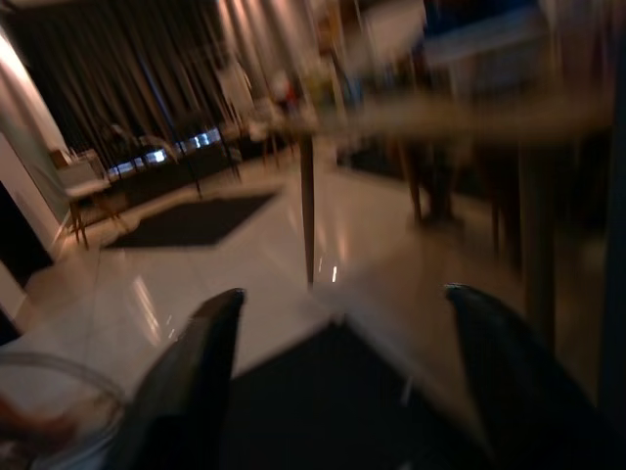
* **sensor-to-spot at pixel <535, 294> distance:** 651 mm
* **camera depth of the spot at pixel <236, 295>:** 132 mm
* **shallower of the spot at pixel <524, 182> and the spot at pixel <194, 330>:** the spot at pixel <194, 330>
